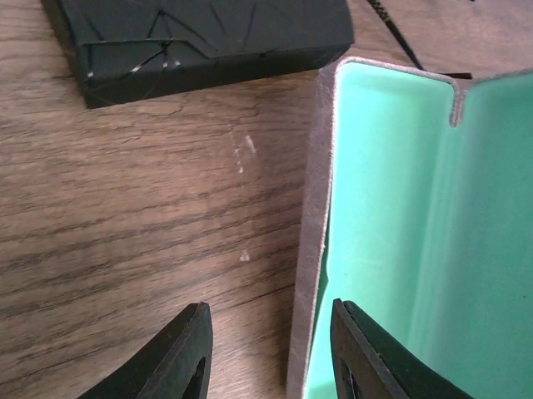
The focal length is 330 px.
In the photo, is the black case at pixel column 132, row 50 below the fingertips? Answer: no
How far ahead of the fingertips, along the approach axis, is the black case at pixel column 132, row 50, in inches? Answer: 2.8 inches
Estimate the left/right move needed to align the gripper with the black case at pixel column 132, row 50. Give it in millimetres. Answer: left by 56 millimetres
